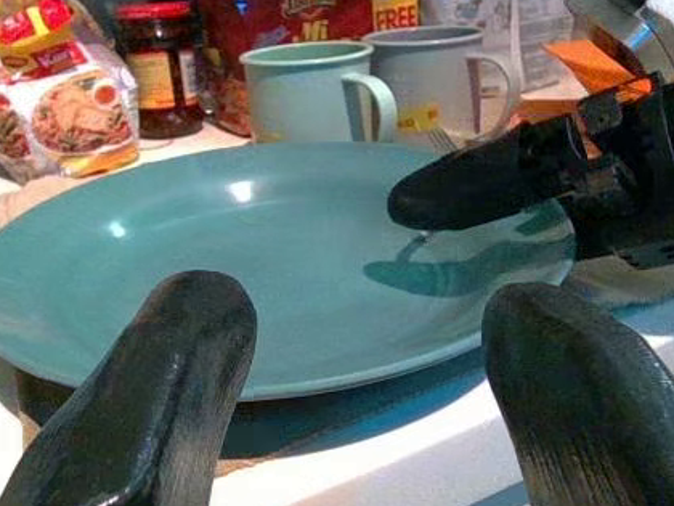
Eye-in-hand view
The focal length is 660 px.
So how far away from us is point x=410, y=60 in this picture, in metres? 0.409 m.
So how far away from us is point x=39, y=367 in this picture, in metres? 0.177 m.
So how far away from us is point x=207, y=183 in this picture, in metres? 0.342 m.
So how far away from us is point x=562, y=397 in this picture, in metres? 0.079 m.
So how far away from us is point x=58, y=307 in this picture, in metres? 0.236 m.
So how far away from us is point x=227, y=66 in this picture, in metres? 0.509 m.
